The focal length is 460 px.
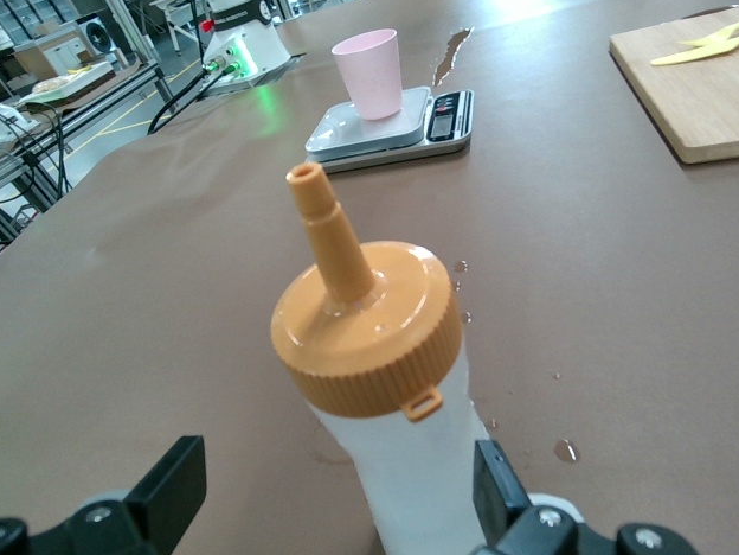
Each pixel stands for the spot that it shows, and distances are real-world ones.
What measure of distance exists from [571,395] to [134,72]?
2080 mm

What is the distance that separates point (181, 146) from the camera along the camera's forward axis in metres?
0.835

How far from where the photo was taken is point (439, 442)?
13.3cm

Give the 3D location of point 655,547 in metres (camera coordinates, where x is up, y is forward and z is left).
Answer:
(-0.055, 0.091, -0.058)

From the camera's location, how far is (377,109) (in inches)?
21.42

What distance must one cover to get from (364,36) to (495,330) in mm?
413

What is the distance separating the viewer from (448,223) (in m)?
0.421

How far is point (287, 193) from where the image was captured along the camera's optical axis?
561mm

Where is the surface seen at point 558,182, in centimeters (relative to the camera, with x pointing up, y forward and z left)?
(8.8, 42.1, -17.5)

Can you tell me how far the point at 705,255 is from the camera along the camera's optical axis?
30.8 cm

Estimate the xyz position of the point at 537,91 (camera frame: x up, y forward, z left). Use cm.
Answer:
(23.7, 58.2, -21.4)

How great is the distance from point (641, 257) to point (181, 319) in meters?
0.386

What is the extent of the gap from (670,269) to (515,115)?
1.015ft

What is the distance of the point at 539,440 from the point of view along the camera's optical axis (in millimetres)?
246

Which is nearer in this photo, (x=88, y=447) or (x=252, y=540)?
(x=252, y=540)

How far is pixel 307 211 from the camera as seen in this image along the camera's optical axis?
0.107m

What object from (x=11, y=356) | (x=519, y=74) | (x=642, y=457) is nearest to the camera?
(x=642, y=457)

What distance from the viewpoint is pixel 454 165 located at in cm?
49.9

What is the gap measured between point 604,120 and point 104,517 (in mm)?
537

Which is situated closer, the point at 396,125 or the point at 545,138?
the point at 545,138

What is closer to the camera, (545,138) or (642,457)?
(642,457)

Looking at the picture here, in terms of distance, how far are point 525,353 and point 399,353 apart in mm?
205

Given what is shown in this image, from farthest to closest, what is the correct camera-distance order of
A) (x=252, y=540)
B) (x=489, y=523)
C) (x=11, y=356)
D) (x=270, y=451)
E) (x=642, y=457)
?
(x=11, y=356) → (x=270, y=451) → (x=252, y=540) → (x=642, y=457) → (x=489, y=523)
